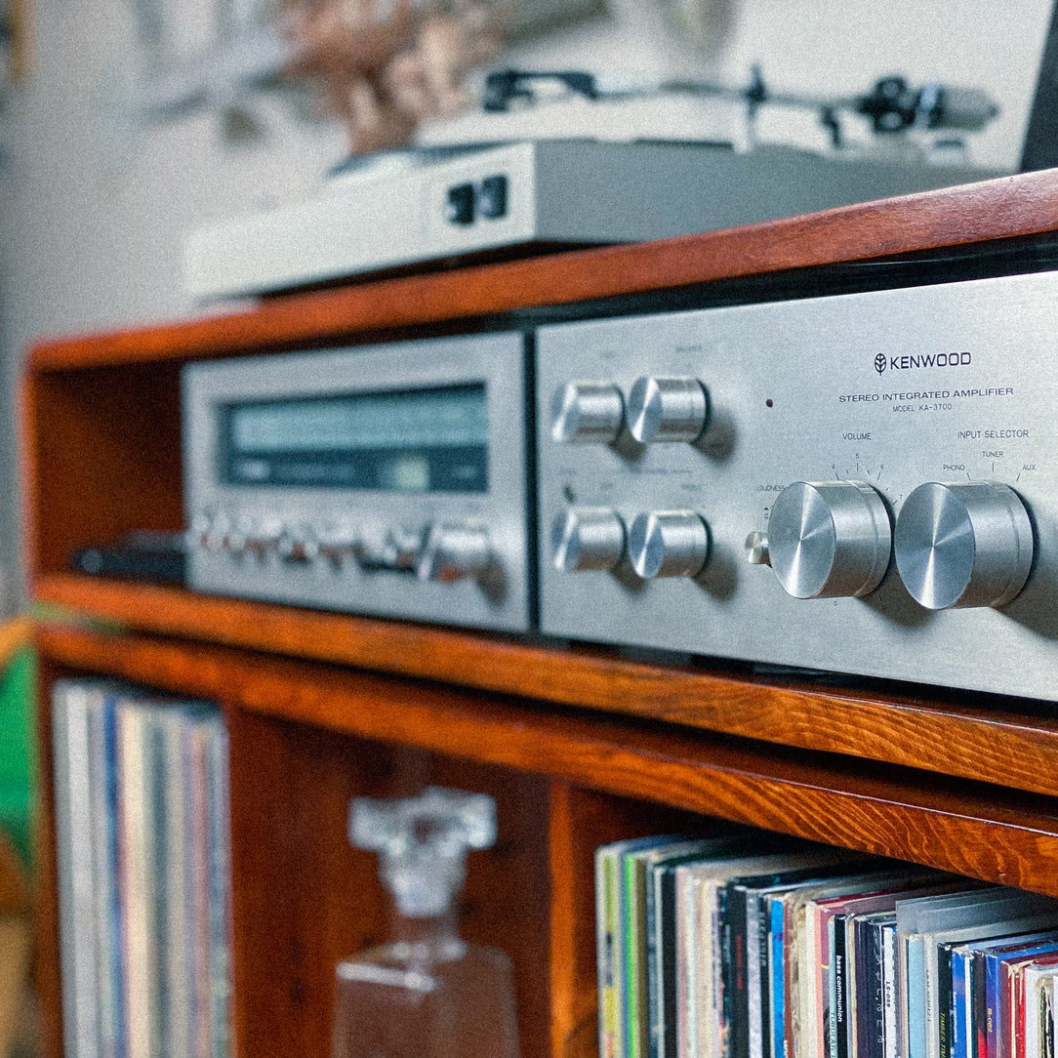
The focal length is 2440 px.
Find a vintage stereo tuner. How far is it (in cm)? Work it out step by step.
Pixel: (365, 481)
Edge pixels: (187, 465), (526, 493)
Apparent size = √((526 − 187)² + (493 − 465)²) = 340 px
Real size ≈ 19.0 cm
Distance = focal length × real size / apparent size = 2440 × 19.0 / 340 = 136.4 cm
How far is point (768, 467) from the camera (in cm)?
104.8
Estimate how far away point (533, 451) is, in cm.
122.0
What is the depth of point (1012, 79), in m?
1.572
